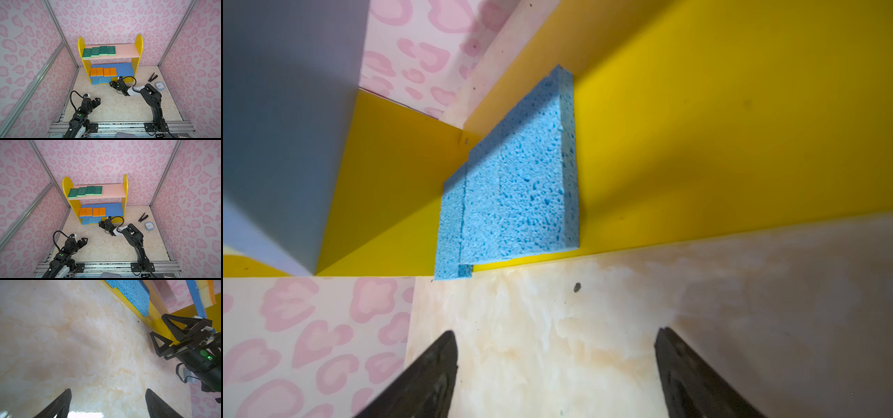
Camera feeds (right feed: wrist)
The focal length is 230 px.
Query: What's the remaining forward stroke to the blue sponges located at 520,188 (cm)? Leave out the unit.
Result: 10.1
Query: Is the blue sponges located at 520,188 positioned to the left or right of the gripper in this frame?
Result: left
